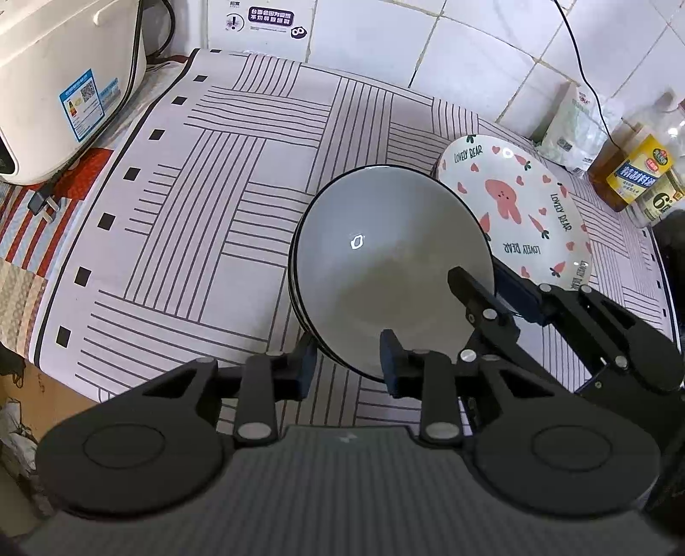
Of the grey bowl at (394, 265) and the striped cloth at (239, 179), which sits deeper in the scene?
The striped cloth is the more distant one.
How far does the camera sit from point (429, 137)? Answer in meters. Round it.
That's 0.36 m.
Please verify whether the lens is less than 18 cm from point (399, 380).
yes
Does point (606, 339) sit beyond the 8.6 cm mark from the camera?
yes
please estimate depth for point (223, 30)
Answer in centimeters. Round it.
33 cm from the camera.
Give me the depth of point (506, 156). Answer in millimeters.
Around 319 mm.
